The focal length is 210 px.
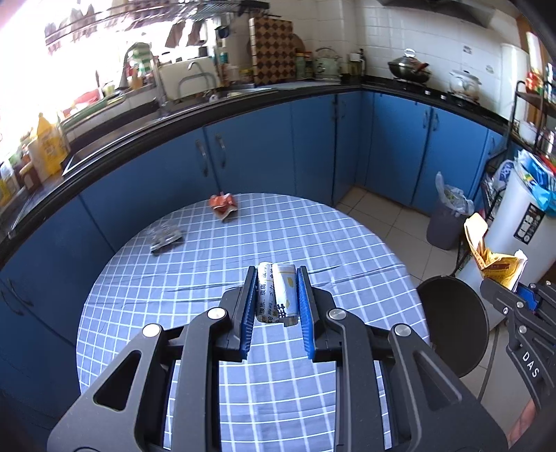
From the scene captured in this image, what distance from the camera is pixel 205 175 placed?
1.936ft

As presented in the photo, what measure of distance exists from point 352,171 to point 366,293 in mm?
1278

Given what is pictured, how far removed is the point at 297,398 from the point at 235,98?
0.729 m

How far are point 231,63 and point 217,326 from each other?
4.278 ft

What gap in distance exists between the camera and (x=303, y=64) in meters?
1.244

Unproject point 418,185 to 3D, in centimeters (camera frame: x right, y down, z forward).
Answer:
(91.5, -25.2, 116.1)

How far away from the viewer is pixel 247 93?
63.9 centimetres

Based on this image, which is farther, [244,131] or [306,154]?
[306,154]

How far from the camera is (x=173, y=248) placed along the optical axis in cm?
37.5

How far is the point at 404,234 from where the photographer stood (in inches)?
45.33

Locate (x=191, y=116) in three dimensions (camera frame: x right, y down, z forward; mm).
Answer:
(-224, -280, 479)

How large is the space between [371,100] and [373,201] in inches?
27.55

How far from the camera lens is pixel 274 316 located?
0.318ft

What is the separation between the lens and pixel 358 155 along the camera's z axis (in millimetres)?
1377

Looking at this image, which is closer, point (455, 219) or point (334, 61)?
point (455, 219)

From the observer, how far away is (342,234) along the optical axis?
366mm

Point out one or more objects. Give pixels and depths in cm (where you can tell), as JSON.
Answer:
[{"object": "small crumpled white carton", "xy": [278, 294], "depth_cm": 10.1}, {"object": "crumpled red wrapper", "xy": [222, 205], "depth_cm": 41.2}, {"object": "clear plastic wrapper", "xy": [165, 236]}, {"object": "round checked table", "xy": [347, 243], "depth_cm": 34.9}]
